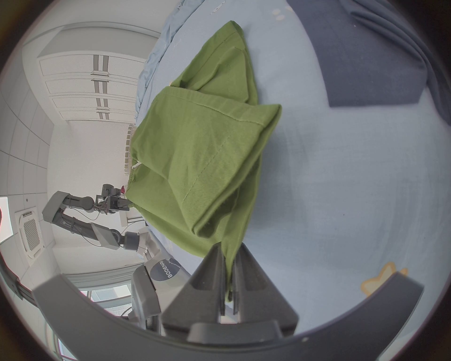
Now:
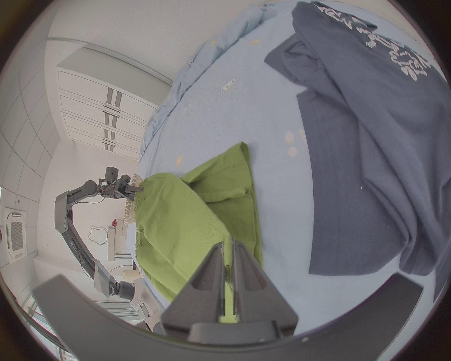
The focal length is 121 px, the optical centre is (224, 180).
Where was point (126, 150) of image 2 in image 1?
[122, 114]
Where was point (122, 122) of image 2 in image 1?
[113, 86]
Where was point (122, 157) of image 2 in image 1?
[118, 123]
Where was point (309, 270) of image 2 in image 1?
[329, 102]
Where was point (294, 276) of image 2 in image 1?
[311, 118]
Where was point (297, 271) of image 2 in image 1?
[313, 110]
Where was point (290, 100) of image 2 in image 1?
out of view
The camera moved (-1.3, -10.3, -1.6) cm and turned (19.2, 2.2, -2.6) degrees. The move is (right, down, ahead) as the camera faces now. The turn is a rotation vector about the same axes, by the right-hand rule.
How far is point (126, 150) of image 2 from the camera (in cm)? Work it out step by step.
In image 1: (122, 114)
Lens distortion: too large to triangulate
Estimated depth ~ 181.8 cm
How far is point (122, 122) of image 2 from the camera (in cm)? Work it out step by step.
In image 1: (113, 86)
Lens distortion: too large to triangulate
Estimated depth ~ 123.9 cm
